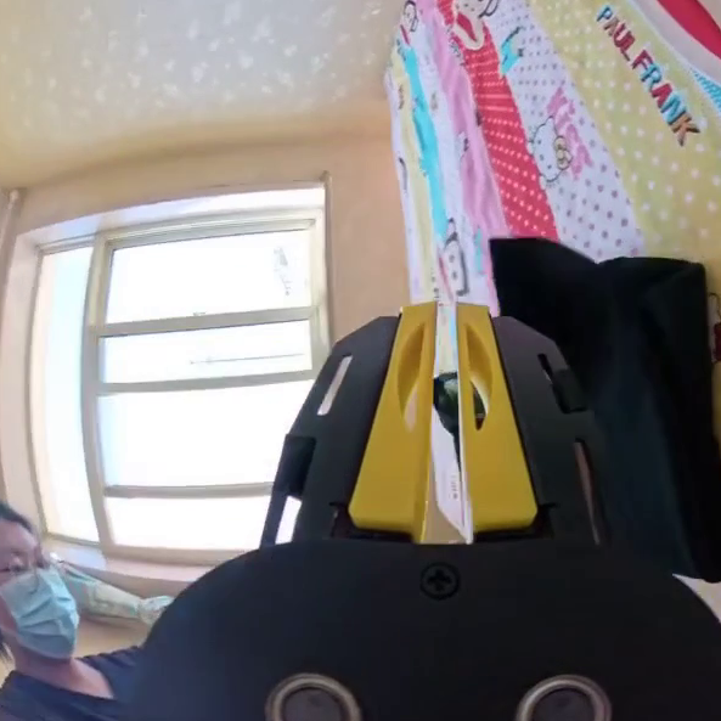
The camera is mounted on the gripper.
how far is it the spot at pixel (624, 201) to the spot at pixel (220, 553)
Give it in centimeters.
196.6 centimeters
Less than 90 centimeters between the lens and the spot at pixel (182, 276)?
no
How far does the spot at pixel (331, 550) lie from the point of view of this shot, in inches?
2.2 inches
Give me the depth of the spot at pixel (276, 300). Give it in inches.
69.3 inches
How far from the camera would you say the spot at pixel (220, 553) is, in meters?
1.525 meters
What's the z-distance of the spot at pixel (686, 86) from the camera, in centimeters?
12.2 centimeters
